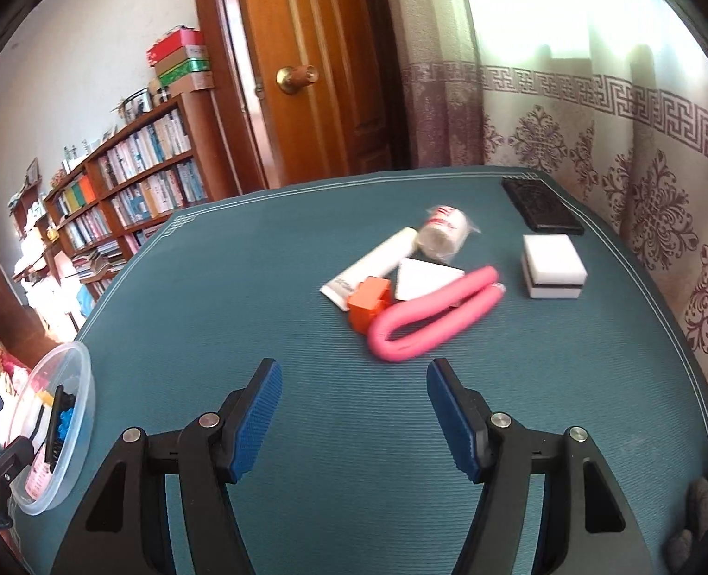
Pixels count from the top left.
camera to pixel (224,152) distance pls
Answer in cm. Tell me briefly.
In this image, the depth of pixel (224,152) is roughly 112.3cm.

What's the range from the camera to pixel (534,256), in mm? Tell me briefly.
The camera sees pixel (534,256) at a depth of 191mm.

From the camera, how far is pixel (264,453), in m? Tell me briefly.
The distance between the lens and pixel (264,453) is 0.149m.

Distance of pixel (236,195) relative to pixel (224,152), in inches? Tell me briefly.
The vector from pixel (224,152) to pixel (236,195) has a length of 8.9in.

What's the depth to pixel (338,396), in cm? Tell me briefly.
The z-distance from the camera to pixel (338,396) is 17.5cm.

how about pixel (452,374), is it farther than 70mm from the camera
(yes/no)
Yes.

